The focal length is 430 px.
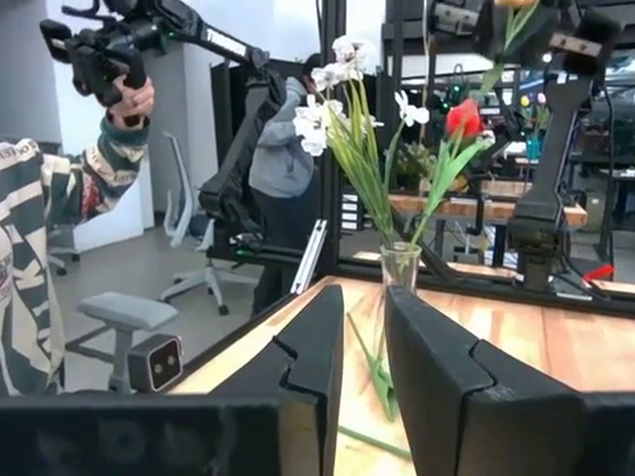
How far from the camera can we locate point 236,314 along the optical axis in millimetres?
2606

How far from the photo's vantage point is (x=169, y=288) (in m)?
2.826

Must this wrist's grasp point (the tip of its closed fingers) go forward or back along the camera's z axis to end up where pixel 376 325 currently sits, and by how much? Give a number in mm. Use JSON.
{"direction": "forward", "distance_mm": 496}

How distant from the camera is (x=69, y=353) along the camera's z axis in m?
2.229

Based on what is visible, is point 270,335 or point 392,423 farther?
point 270,335

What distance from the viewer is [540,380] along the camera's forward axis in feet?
0.196

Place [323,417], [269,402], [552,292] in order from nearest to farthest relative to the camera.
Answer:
[269,402]
[323,417]
[552,292]

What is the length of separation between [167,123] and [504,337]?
13.643ft

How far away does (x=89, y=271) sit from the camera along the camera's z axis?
3411 mm

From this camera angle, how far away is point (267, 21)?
401.1 centimetres

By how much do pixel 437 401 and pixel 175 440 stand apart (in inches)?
1.81

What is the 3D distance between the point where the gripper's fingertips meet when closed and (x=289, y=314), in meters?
0.542

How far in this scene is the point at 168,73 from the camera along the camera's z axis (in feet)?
13.606

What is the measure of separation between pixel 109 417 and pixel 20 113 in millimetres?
4310

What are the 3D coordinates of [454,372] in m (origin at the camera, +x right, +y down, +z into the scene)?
(0.020, 0.020, 0.063)

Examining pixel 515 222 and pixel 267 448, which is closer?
pixel 267 448

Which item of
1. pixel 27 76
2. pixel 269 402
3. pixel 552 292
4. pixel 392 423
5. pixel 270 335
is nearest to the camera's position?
pixel 269 402

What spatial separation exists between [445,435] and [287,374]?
0.026m

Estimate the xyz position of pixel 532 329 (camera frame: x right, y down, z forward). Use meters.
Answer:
(0.300, 0.128, 0.587)

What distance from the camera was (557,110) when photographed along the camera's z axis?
0.666 m

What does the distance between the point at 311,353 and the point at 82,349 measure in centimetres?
253.6

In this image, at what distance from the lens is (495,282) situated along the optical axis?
726 mm

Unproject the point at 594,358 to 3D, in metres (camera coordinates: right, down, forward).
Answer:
(0.337, 0.147, 0.507)

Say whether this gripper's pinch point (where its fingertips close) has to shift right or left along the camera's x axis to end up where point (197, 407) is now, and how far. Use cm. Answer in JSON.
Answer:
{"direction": "left", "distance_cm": 2.4}

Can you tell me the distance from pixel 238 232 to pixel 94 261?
127.98 inches

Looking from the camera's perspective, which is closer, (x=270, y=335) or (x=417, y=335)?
(x=417, y=335)

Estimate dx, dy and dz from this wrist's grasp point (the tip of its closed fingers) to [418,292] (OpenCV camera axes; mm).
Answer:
(158, 75, 616)
